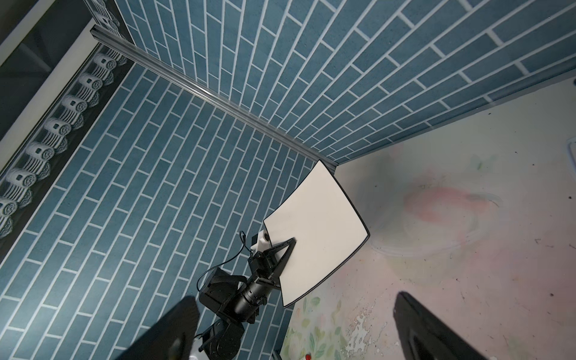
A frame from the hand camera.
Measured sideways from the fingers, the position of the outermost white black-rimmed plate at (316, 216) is 5.2 cm to the right.
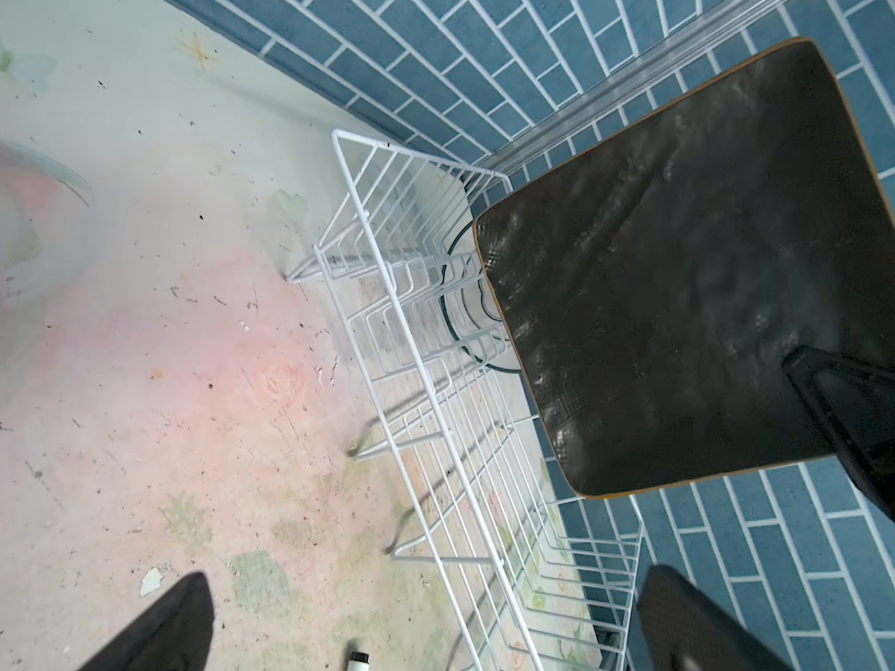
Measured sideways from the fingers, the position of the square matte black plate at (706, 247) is 16.1 cm to the right.
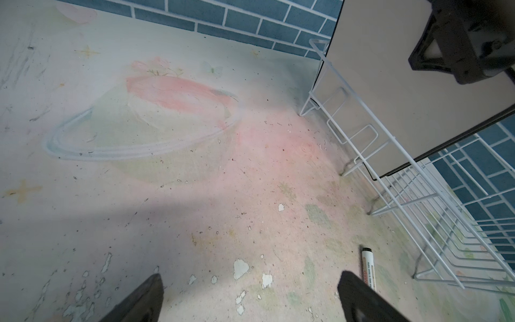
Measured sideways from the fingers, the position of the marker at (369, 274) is 17.5 cm to the right.
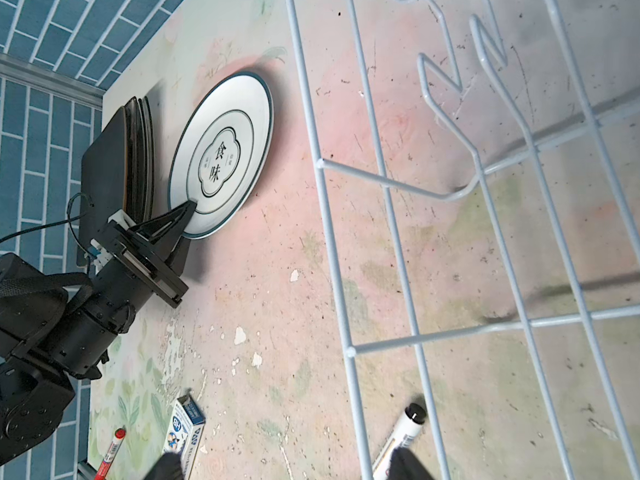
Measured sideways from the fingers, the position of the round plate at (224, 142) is 5.7 cm to the left.
